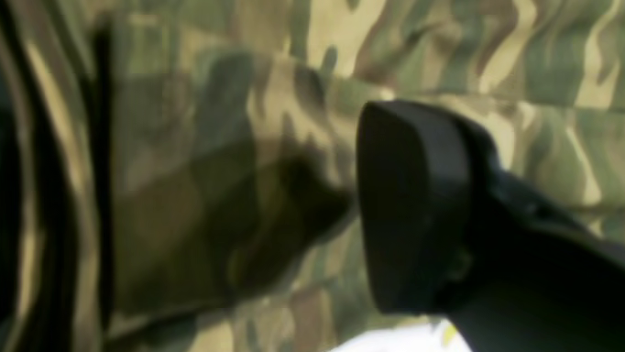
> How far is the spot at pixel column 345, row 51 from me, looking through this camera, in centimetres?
Around 13 cm.
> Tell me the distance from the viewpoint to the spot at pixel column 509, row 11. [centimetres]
16 cm.
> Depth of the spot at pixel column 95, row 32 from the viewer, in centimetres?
The camera is 9 cm from the spot at pixel column 95, row 32.
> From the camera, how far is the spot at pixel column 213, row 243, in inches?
Its depth is about 5 in.
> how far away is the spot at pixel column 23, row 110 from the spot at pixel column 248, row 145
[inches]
About 2 in, straight-line.
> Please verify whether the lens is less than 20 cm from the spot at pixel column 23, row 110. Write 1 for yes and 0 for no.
1
